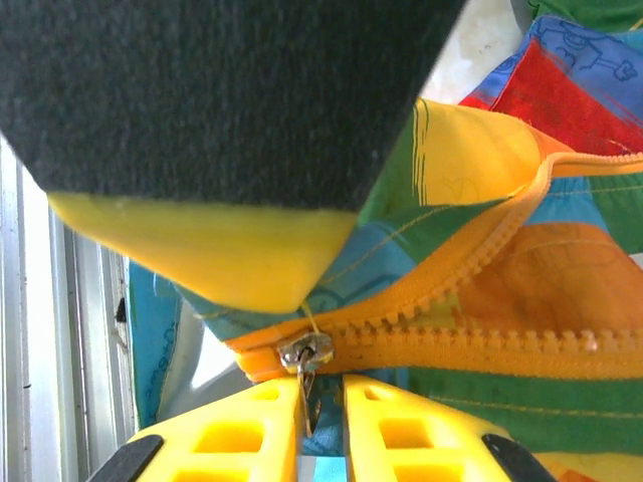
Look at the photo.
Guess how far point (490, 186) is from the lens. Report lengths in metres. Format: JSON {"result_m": 0.149}
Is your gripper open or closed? Closed, or very nearly closed.
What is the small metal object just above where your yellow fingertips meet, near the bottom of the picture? It is a metal zipper slider with its pull tab hanging down.
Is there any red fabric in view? Yes, there is a patch of red fabric.
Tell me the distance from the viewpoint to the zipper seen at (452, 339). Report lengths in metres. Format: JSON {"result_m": 0.093}
